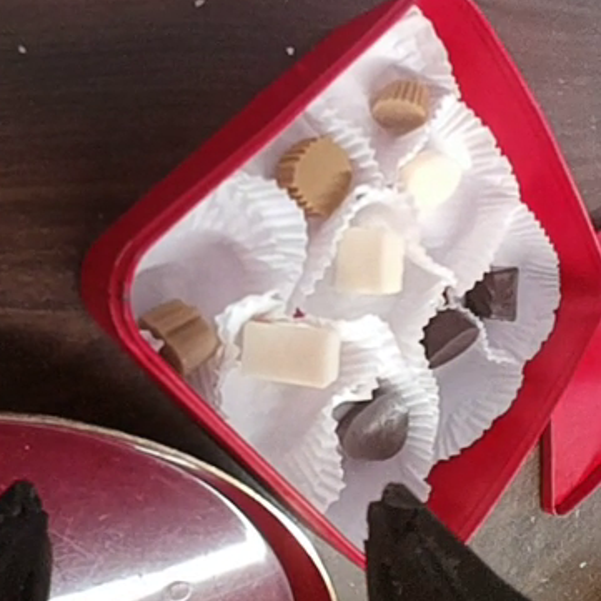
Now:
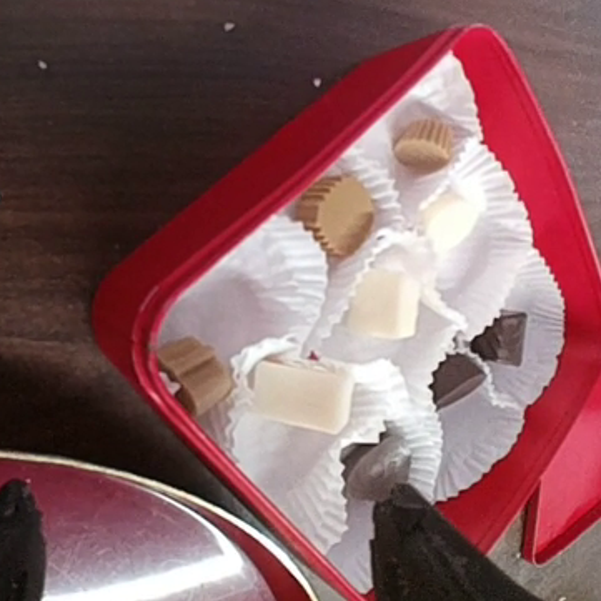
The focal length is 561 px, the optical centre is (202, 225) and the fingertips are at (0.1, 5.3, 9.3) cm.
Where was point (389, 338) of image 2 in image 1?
[375, 293]
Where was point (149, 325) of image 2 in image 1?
[123, 277]
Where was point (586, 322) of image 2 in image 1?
[582, 276]
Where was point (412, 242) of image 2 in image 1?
[393, 199]
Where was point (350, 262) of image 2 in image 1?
[331, 220]
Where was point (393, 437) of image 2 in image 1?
[388, 394]
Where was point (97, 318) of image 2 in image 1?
[84, 284]
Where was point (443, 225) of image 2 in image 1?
[424, 182]
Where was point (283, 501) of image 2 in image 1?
[280, 463]
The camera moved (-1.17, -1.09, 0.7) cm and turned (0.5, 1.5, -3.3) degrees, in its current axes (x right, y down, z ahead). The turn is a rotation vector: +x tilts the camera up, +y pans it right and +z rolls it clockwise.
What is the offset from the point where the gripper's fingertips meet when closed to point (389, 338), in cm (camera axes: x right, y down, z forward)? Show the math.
Match in image 1: (375, 293)
Lens distortion: too large to triangulate
Depth: about 20.6 cm
Right of the camera: about 7.2 cm
Down from the camera: about 4.4 cm
From the fingertips = (right, down, depth) - fingertips = (7.2, 4.4, 20.6) - (0.1, 5.3, 9.3) = (7.1, -0.9, 11.3) cm
Would closing now pinch that exact spot? no
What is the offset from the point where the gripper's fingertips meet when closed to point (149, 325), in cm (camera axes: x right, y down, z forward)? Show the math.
Match in image 1: (123, 277)
Lens distortion: small
Without the rotation = (123, 277) rotated by (-0.5, -1.5, 3.3) degrees = (105, 277)
Shift in y = 277 - 325 = -48 px
Pixels from centre = 277 - 225 = 52 px
Depth = (focal length * move down - pixels from centre * move ahead) / shift = (561 * (-1.09) - 52 * 0.7) / (-48) = (-611.49 - 36.4) / (-48) = -647.89 / (-48) = 13.5 cm
Right of the camera = (x - centre x) * depth / focal length = (149 - 202) * 13.5 / 561 = -1.3 cm
Down from the camera = (y - centre y) * depth / focal length = (325 - 225) * 13.5 / 561 = 2.4 cm
From the fingertips = (right, down, depth) - fingertips = (-1.3, 2.4, 13.5) - (0.1, 5.3, 9.3) = (-1.4, -2.9, 4.2) cm
Would closing now pinch that exact spot? no
